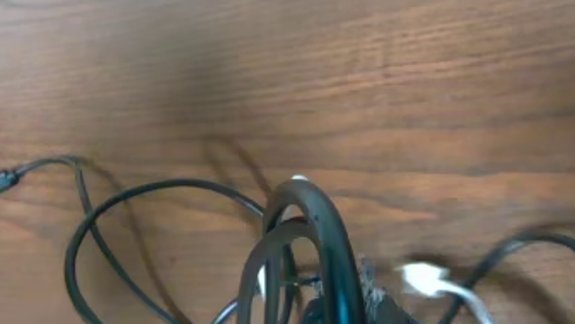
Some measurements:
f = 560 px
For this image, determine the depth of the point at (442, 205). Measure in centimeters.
27.2 cm
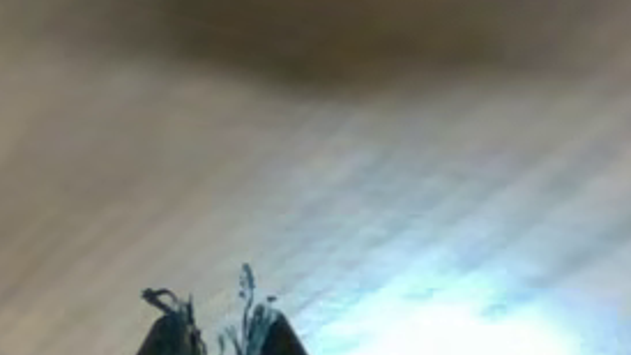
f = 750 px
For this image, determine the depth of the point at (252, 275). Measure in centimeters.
17.7 cm
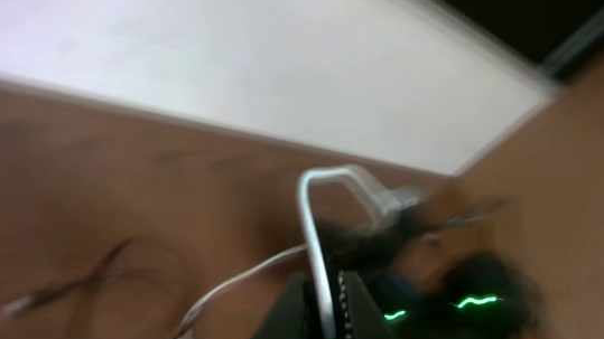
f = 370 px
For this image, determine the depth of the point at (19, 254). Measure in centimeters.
42.5 cm
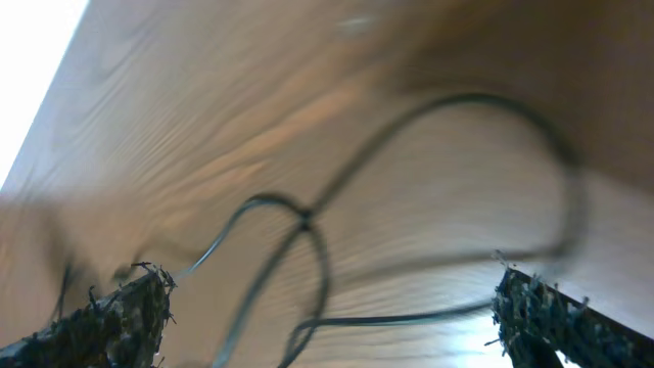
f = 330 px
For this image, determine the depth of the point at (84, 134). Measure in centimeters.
48.3 cm
